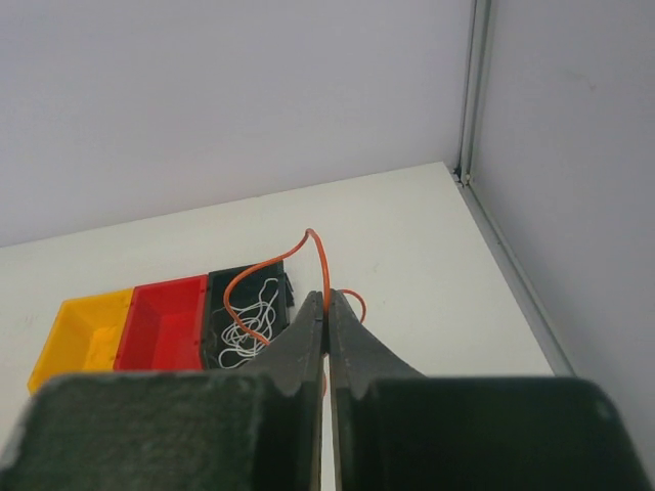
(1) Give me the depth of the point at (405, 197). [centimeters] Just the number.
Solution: 78.3
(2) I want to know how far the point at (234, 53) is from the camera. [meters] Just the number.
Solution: 0.649
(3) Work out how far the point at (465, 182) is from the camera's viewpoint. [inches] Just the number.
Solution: 32.9
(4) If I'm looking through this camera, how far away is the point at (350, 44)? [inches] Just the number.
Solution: 25.9
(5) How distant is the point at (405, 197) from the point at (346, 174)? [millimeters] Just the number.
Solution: 142
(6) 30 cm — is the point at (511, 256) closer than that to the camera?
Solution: No.
